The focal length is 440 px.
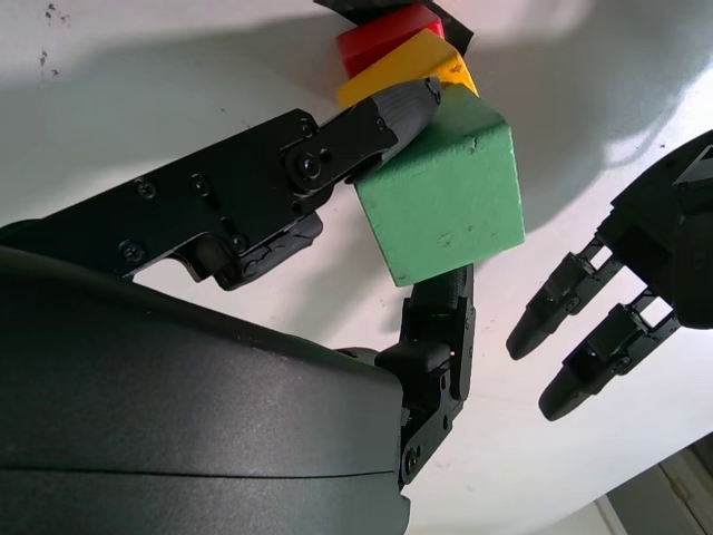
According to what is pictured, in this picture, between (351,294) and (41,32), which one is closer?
(41,32)

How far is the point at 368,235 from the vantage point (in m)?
0.30

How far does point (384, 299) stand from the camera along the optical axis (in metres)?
0.34

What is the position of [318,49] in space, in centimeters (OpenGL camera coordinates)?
(-2.5, 11.4, -22.7)

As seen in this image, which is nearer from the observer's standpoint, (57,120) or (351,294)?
(57,120)

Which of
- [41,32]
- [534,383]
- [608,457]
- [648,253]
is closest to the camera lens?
[41,32]

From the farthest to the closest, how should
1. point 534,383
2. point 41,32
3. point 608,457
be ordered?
point 608,457, point 534,383, point 41,32

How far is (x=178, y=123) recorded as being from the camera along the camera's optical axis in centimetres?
24.0

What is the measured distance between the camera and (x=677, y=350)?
17.07 inches

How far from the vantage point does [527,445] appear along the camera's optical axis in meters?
0.50

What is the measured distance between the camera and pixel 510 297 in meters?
0.36

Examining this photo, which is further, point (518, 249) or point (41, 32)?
point (518, 249)

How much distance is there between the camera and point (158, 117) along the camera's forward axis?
23.7 centimetres

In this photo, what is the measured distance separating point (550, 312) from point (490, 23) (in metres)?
0.18

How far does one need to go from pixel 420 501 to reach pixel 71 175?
515 millimetres

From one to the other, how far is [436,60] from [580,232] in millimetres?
226

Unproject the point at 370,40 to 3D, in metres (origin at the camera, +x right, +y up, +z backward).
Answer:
(0.002, 0.102, -0.195)

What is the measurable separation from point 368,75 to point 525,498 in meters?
0.60

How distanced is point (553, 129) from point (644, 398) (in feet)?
1.17

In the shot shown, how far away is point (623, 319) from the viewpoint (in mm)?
277

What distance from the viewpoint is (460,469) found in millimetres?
515

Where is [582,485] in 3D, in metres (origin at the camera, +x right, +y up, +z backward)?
(0.290, -0.291, -0.582)

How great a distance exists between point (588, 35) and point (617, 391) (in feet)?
1.21
